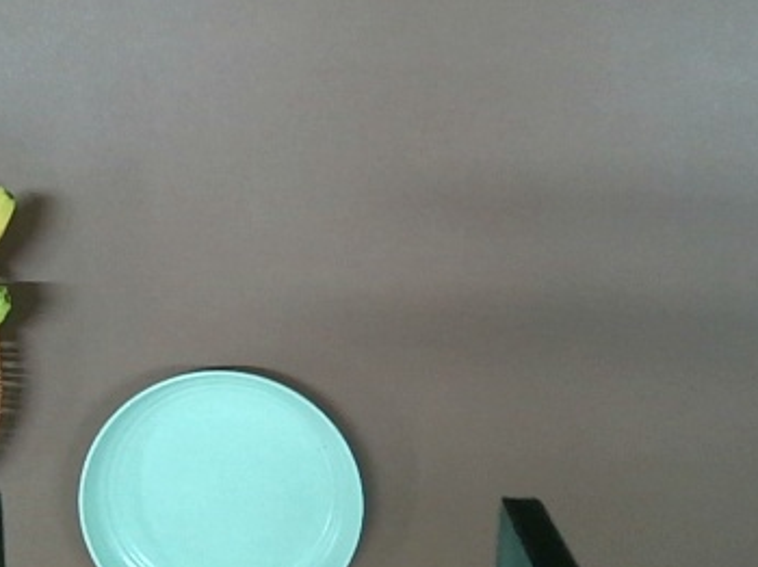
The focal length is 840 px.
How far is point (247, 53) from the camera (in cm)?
56.5
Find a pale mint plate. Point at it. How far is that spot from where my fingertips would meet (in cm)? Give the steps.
Where the fingertips would meet: pixel (252, 545), depth ~ 16.4 cm
Pale mint plate: pixel (219, 494), depth ~ 60.5 cm
Forward = object depth - fingertip depth = 60.5 - 16.4 = 44.1 cm
Right of the fingertips ~ -5.2 cm
Down from the fingertips ~ 13.0 cm
Distance = sqrt(forward**2 + right**2 + down**2) = sqrt(44.1**2 + (-5.2)**2 + 13.0**2) = 46.3 cm
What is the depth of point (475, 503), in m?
0.611
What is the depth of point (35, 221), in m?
0.581
